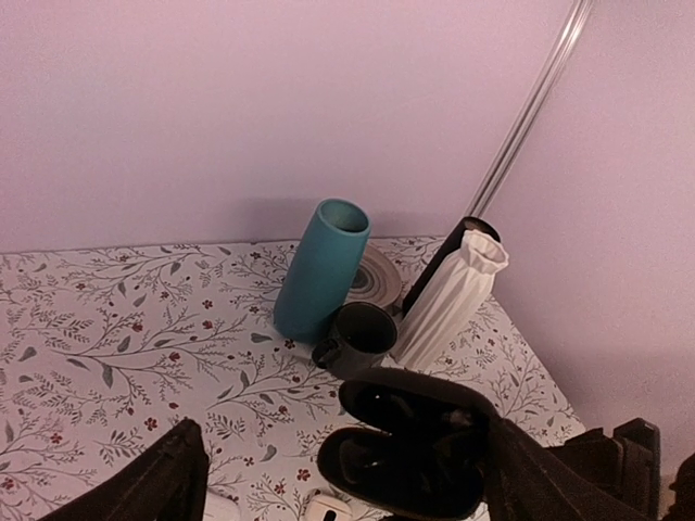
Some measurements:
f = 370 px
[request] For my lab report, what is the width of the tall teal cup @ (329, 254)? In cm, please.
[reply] 8.0cm
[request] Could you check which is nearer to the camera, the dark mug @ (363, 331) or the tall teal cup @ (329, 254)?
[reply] the tall teal cup
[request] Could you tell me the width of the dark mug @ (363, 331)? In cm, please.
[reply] 7.8cm
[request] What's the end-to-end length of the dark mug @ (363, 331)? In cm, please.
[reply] 11.8cm
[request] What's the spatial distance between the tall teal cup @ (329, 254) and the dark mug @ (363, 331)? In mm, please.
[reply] 151mm
